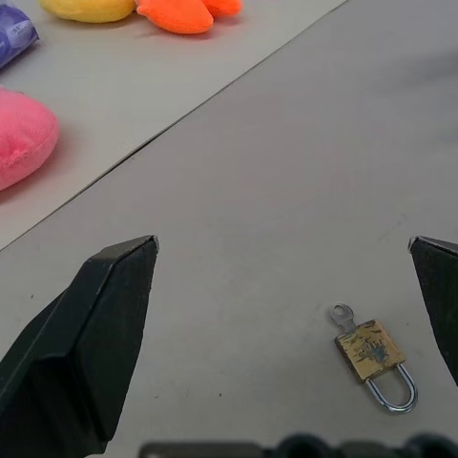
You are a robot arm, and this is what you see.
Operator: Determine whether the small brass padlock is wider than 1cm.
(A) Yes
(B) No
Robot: (A)
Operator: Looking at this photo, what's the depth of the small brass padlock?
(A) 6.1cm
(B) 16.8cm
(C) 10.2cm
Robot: (B)
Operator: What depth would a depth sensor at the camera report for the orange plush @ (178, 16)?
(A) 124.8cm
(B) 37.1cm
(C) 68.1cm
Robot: (B)
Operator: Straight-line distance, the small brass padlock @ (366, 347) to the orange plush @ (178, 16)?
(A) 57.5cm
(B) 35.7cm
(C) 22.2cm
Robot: (B)
